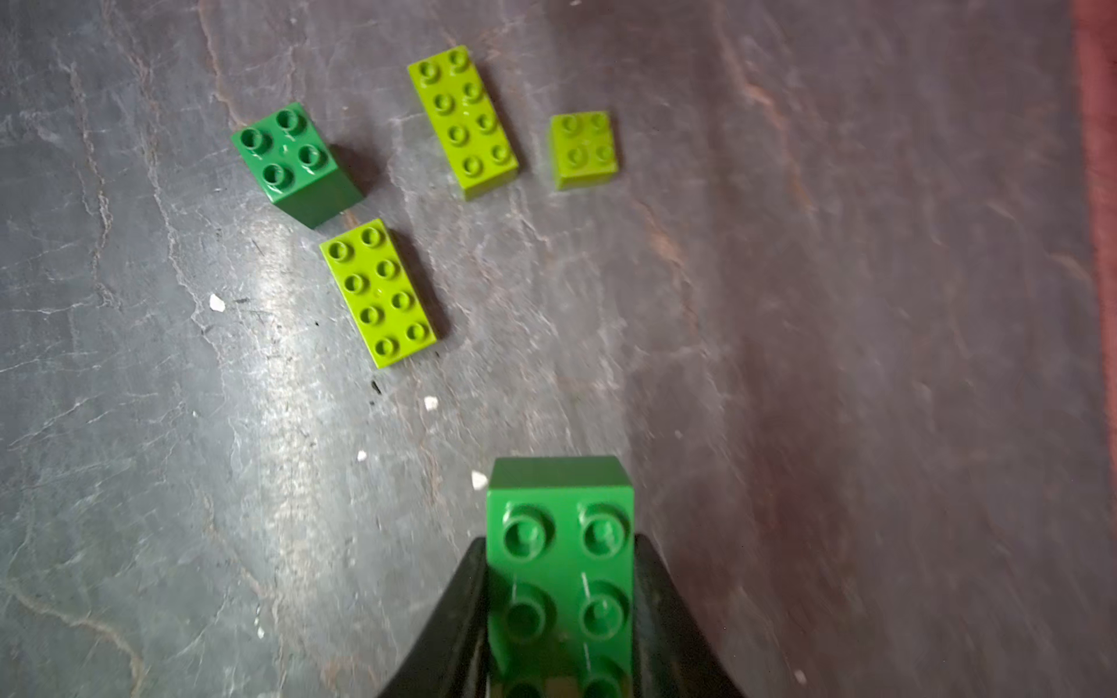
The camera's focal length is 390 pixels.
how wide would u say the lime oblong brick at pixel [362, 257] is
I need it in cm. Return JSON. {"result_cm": 3.2}
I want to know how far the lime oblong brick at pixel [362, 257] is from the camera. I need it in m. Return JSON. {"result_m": 0.194}
